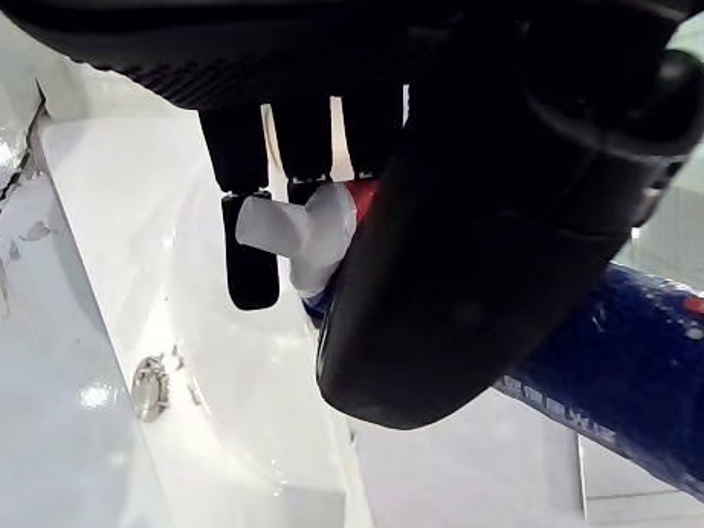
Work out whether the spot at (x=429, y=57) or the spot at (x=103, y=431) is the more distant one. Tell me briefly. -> The spot at (x=103, y=431).
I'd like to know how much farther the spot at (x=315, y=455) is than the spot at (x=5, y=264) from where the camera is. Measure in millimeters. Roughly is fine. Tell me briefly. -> By about 410 millimetres.
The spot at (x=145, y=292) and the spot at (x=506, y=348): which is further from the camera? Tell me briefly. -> The spot at (x=145, y=292) is the more distant one.
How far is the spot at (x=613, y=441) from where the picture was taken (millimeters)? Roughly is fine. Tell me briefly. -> Somewhere near 82 millimetres.
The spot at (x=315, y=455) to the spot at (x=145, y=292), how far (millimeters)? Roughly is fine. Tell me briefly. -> ~276 millimetres
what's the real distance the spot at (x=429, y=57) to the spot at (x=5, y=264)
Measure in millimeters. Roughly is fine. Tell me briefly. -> Estimated: 145 millimetres.
